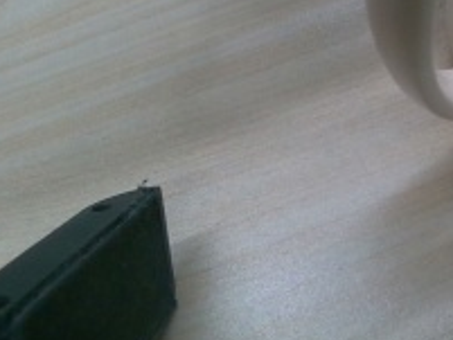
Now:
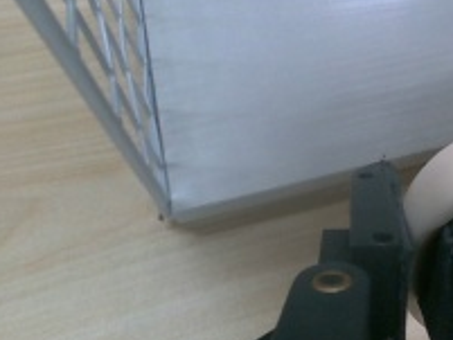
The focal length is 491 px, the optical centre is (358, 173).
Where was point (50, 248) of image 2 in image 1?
[61, 7]
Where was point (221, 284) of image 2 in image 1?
[292, 16]
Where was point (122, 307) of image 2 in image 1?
[168, 53]
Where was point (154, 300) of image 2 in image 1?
[208, 41]
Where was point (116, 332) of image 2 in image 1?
[164, 79]
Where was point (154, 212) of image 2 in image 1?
out of view
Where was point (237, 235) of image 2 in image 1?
out of view
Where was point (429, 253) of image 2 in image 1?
moved
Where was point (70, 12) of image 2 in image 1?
out of view
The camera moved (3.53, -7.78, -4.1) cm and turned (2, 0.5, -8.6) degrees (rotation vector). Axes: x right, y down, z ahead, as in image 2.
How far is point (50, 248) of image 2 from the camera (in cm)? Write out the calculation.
Same point in image 1: (61, 7)
Lens distortion: small
With the camera's turn undone = (61, 7) rotated by (-2, -0.5, 8.6) degrees = (86, -17)
Shift in y = -17 - 248 = -265 px
Pixels from centre = -17 - 173 = -190 px
Depth = (focal length × move down - pixels from centre × move ahead) / shift = (491 × (-7.78) - (-190) × (-4.1)) / (-265) = (-3819.98 - 779) / (-265) = -4598.98 / (-265) = 17.4 cm
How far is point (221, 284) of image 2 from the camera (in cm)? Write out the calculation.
Same point in image 1: (292, 16)
Lens distortion: small
With the camera's turn undone = (292, 16) rotated by (-2, -0.5, 8.6) degrees = (311, 26)
Shift in y = 26 - 284 = -258 px
Pixels from centre = 26 - 173 = -147 px
Depth = (focal length × move down - pixels from centre × move ahead) / shift = (491 × (-7.78) - (-147) × (-4.1)) / (-258) = (-3819.98 - 602.7) / (-258) = -4422.68 / (-258) = 17.1 cm
